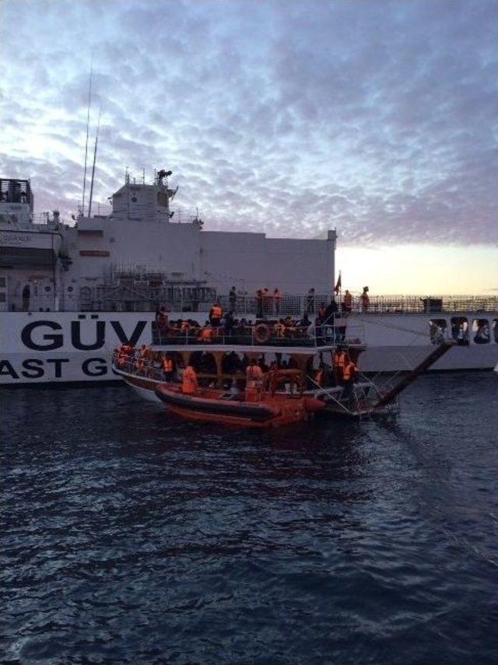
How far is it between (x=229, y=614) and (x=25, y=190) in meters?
41.8

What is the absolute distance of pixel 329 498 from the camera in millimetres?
13578

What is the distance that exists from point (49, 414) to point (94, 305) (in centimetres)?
1311

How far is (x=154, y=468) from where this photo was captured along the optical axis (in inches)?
634

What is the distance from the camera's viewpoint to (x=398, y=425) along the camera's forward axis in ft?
72.2

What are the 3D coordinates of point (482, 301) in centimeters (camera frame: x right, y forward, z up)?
(1838, 4341, 245)

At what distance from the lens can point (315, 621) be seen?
8359mm

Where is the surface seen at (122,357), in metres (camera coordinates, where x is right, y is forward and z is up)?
(-6.78, 29.61, -1.34)

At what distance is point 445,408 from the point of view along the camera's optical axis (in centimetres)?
2580

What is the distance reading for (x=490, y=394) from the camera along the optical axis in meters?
29.8

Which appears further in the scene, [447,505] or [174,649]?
[447,505]

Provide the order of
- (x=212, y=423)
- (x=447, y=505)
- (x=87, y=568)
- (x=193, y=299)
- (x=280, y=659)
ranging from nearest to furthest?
(x=280, y=659) → (x=87, y=568) → (x=447, y=505) → (x=212, y=423) → (x=193, y=299)

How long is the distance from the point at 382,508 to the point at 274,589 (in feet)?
14.9

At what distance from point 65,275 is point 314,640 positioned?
3421 cm

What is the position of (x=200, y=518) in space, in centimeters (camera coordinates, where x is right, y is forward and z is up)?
(-108, 1224, -412)

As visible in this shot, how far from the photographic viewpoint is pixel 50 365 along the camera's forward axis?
32.3 m

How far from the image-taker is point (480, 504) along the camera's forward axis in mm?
13062

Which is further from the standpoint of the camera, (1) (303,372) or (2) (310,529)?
(1) (303,372)

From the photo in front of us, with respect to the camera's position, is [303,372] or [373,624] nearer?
[373,624]

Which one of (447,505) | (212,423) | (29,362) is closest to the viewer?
(447,505)

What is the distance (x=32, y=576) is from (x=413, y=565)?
267 inches

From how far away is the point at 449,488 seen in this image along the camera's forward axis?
1426 cm

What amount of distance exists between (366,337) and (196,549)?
1163 inches
